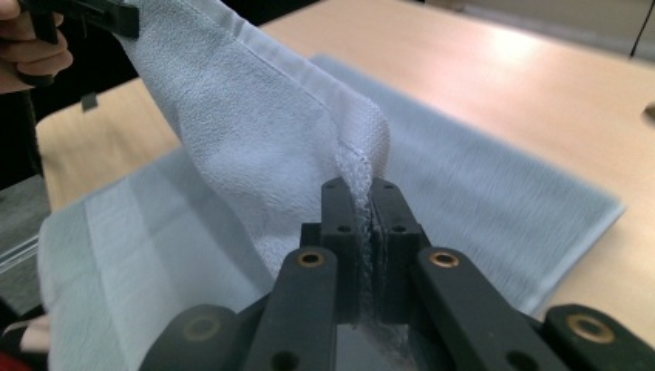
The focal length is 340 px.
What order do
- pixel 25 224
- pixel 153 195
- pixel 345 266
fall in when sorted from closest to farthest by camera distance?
1. pixel 345 266
2. pixel 153 195
3. pixel 25 224

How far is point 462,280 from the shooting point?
0.062m

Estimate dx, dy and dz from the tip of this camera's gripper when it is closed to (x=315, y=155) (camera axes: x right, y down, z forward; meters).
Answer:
(-0.013, -0.019, 0.024)

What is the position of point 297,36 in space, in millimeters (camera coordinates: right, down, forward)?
(-48, -241, 544)

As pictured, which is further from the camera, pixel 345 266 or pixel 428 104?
pixel 428 104

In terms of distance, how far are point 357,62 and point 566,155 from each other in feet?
0.903

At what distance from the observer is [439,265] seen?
0.220 ft

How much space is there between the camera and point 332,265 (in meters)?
0.068

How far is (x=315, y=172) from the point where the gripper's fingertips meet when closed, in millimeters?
28

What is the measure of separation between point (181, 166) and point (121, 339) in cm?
17.6

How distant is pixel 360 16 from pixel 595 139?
0.408 metres

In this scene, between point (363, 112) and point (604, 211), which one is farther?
point (604, 211)

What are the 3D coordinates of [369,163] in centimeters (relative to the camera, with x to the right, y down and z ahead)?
(1.5, -0.8, 11.8)

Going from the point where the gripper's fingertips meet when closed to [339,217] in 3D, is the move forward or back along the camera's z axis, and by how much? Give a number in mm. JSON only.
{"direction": "back", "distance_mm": 27}

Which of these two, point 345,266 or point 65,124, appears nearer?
point 345,266

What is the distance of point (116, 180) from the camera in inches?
14.06

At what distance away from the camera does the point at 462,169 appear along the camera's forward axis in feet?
0.990

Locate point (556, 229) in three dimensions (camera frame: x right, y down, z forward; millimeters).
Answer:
(172, 33, 249)

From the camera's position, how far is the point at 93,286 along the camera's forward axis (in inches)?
10.72

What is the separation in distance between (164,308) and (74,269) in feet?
0.335

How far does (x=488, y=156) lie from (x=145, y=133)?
388 millimetres

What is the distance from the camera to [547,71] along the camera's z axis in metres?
0.388

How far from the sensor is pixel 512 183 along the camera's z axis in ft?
0.931

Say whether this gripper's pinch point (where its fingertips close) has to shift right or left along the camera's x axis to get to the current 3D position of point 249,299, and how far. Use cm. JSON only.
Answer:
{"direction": "left", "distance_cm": 6.5}

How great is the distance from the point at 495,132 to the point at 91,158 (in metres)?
0.449

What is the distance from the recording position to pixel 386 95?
1.292 feet

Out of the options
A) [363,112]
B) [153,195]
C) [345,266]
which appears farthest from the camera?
[153,195]
